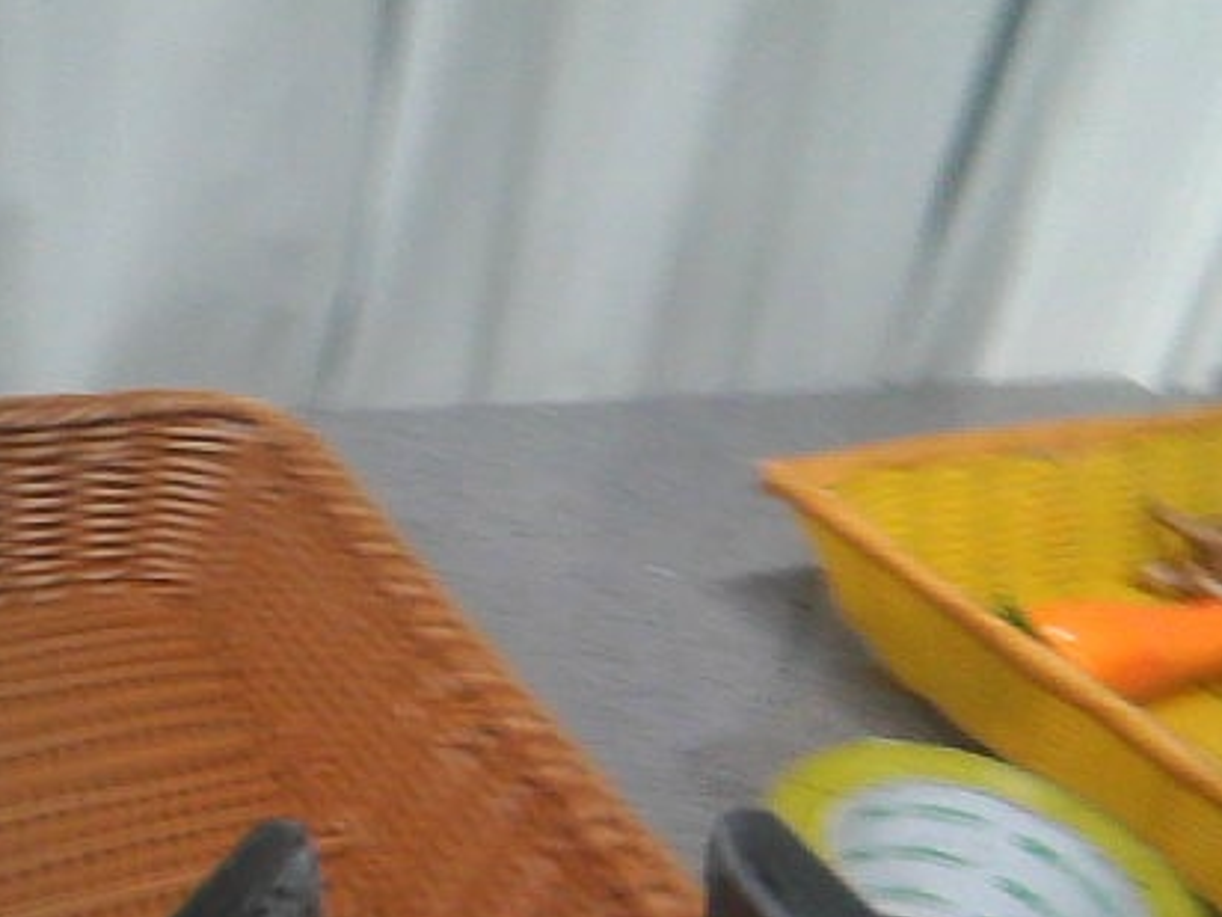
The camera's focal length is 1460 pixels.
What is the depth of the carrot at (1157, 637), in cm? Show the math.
Actual size ≈ 3.3 cm
Edges: (1157, 604), (1159, 696)
Apparent size = √((1159 - 1157)² + (696 - 604)²) = 92 px
Depth = focal length · actual size / apparent size = 1460 · 3.3 / 92 = 52.4 cm
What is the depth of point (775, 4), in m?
0.652
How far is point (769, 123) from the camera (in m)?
0.685
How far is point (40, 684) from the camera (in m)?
0.413
